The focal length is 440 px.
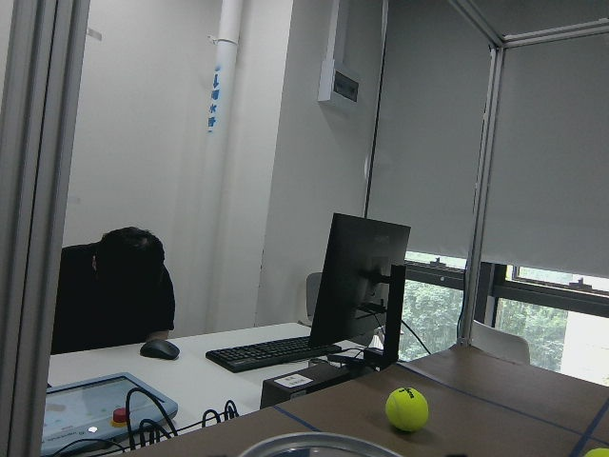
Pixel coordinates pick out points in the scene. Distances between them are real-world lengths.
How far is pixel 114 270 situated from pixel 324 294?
2.206ft

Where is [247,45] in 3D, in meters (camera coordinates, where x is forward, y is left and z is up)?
(2.638, 0.339, 1.106)

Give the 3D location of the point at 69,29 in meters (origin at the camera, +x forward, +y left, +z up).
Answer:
(0.464, 0.248, 0.212)

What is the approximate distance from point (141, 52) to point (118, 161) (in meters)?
0.62

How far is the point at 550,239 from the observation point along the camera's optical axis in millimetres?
2439

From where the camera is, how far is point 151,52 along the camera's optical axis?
2482mm

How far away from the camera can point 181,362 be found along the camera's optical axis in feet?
3.92

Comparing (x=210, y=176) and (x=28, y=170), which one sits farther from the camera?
(x=210, y=176)

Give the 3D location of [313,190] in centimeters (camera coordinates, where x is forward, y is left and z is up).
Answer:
(272.0, -5.5, 24.3)

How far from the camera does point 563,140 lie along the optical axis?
244.8 centimetres

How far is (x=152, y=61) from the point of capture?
8.166ft

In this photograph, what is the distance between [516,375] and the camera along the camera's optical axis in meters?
1.09

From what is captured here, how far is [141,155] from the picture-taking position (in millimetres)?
2475

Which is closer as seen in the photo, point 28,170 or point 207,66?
point 28,170

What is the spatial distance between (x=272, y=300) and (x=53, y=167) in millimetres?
2096

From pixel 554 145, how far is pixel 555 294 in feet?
2.77

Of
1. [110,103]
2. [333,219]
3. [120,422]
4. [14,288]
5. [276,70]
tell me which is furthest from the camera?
[276,70]

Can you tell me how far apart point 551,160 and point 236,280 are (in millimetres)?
1898

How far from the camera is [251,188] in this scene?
2.51 metres

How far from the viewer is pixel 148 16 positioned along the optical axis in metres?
2.46

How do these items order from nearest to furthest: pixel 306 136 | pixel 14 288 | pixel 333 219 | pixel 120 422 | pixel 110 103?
pixel 14 288 < pixel 120 422 < pixel 333 219 < pixel 110 103 < pixel 306 136

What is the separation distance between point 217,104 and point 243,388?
1952 millimetres

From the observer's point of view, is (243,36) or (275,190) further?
(243,36)
